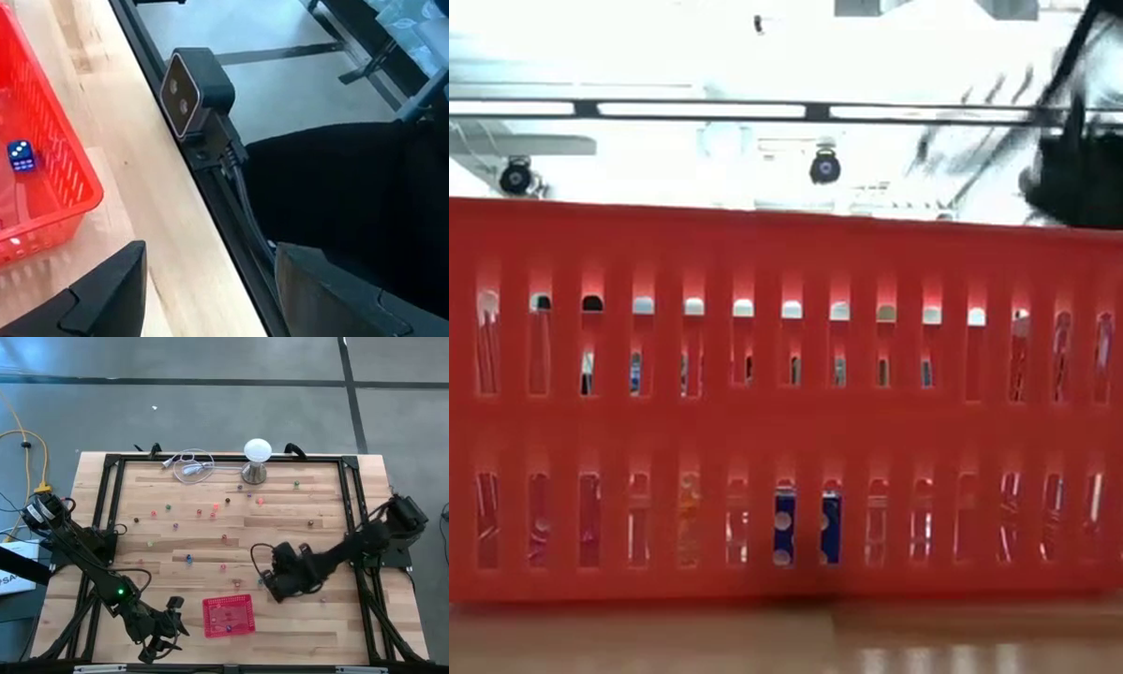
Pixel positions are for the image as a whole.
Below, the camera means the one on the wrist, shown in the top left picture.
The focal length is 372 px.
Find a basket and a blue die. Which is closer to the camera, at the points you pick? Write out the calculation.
Basket: at (56, 127), depth ≈ 19.1 cm
Blue die: at (20, 155), depth ≈ 22.0 cm
Comparison: 19.1 < 22.0
Answer: basket
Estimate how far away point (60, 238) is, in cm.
19.9
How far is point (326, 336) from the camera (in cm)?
7.7
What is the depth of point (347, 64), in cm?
187.3
